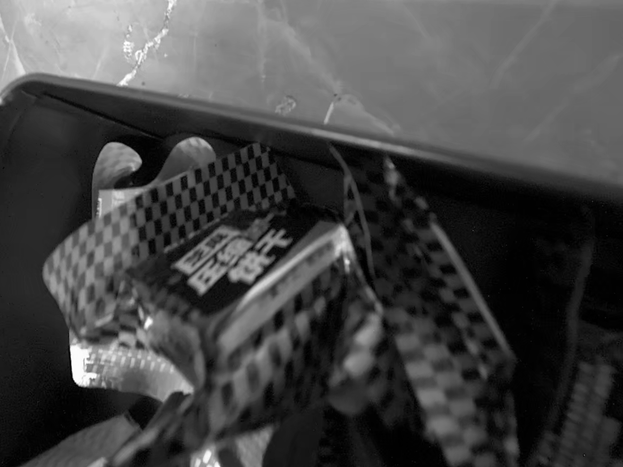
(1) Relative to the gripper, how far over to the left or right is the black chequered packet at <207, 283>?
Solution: Left: 1.0 centimetres
